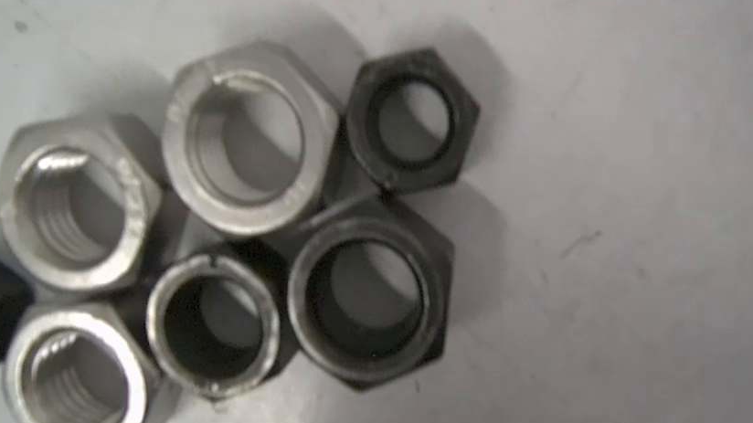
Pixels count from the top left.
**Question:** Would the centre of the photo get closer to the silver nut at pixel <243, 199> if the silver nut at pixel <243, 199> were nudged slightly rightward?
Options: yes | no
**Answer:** yes

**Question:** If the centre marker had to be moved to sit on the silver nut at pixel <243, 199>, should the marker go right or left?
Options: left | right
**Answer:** left

